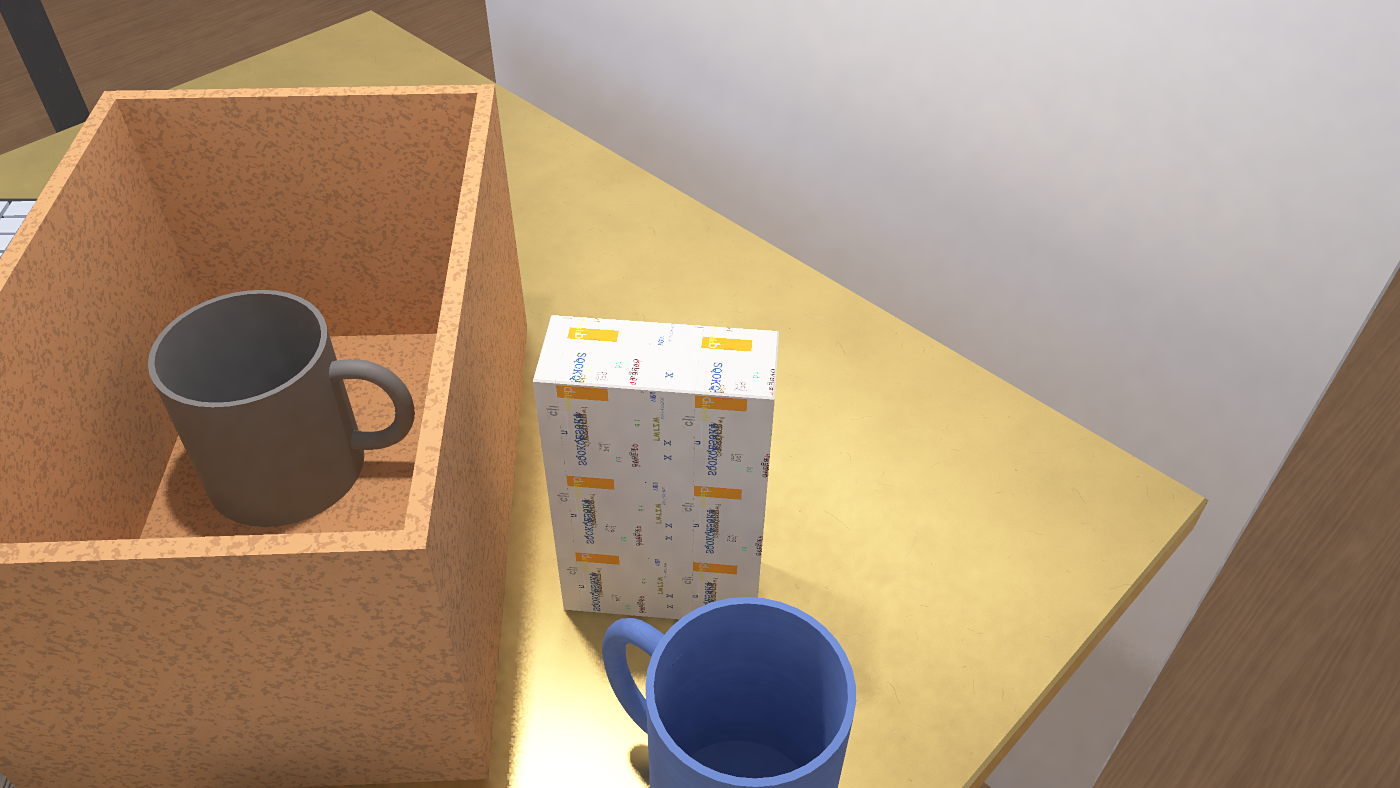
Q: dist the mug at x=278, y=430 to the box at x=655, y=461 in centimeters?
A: 20.2 centimetres
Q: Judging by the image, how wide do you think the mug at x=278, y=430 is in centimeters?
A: 9.3 centimetres
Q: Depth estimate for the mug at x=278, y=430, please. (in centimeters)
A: 54.1 centimetres
